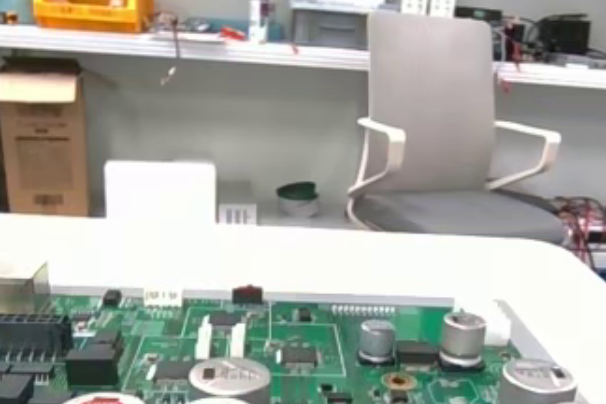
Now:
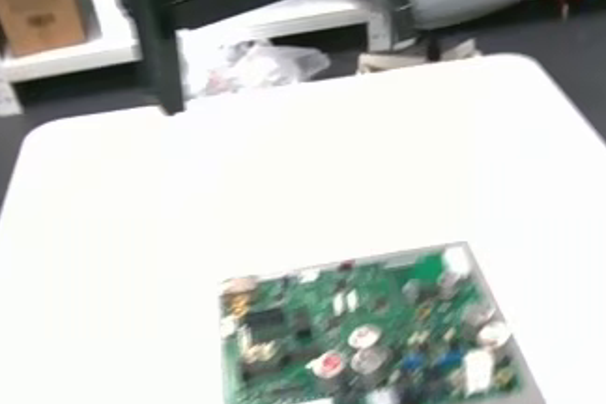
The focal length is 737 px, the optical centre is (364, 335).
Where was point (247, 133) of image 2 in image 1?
[201, 252]
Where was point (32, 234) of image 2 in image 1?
out of view
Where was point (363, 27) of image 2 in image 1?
hidden
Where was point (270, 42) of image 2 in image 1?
hidden
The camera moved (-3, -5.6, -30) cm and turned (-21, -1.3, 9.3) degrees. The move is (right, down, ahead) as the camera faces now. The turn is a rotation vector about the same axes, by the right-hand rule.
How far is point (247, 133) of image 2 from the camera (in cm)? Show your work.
In image 1: (201, 252)
Lens distortion: small
With the camera's turn undone = (201, 252) rotated by (21, 1.3, -9.3) degrees = (165, -14)
Parallax in y = -14 - 133 = -147 px
Pixels from centre = -14 - 335 = -349 px
Depth = (focal length × move down - pixels from centre × move ahead) / parallax = (737 × (-5.6) - (-349) × (-30)) / (-147) = (-4127.2 - 10470) / (-147) = -14597.2 / (-147) = 99.3 cm
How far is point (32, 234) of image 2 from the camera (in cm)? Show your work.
In image 1: out of view, so can't triangulate
Depth ≈ 84.2 cm
